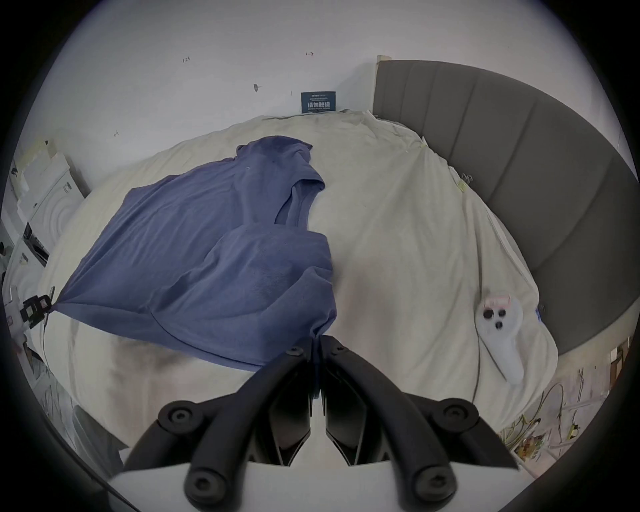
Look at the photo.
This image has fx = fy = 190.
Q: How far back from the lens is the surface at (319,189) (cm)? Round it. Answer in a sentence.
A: The camera is separated from the surface at (319,189) by 32 centimeters.
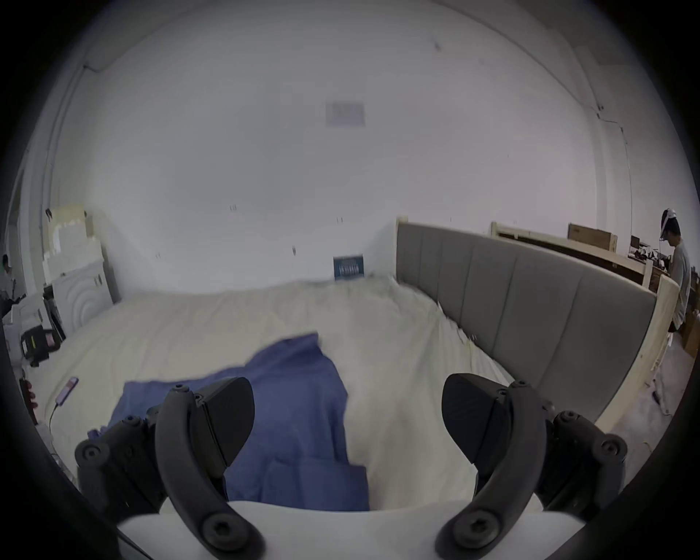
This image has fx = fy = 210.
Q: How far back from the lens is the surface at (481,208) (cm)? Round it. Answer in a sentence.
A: The camera is separated from the surface at (481,208) by 133 centimeters.
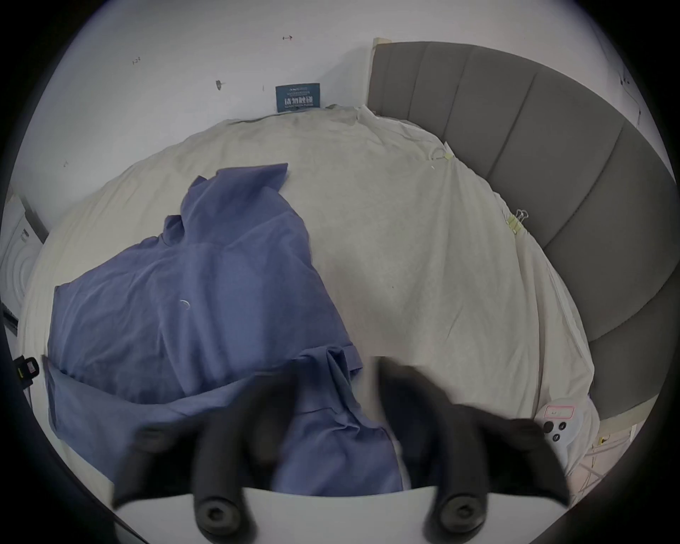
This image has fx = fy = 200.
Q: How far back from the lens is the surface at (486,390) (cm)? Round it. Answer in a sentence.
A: The camera is separated from the surface at (486,390) by 13 centimeters.
